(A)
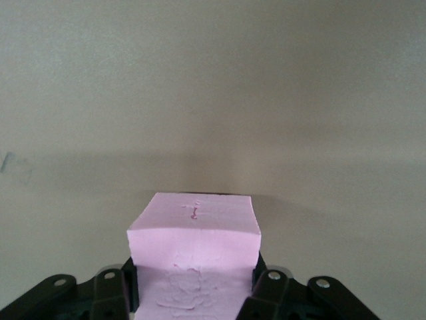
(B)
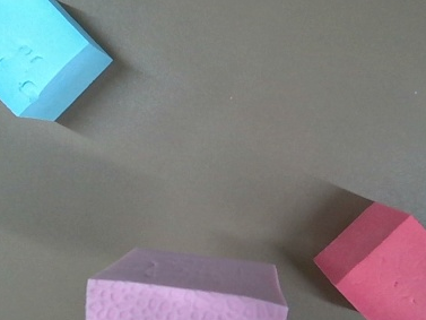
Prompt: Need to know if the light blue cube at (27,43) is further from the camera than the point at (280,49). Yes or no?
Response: No

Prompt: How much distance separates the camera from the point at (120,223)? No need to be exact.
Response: 32 centimeters

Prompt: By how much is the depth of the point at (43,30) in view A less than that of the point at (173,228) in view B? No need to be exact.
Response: 14 centimeters

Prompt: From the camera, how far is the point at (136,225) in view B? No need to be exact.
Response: 32 centimeters

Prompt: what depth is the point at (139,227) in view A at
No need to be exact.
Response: 12 centimeters

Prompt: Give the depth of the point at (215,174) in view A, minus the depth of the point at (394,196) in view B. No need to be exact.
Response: -12 centimeters

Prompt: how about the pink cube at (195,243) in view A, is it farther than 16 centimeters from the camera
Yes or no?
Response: No

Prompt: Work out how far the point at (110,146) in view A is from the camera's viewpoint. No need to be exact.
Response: 19 centimeters

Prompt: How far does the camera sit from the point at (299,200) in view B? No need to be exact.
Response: 31 centimeters

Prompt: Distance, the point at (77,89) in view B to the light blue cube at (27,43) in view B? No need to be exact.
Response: 5 centimeters

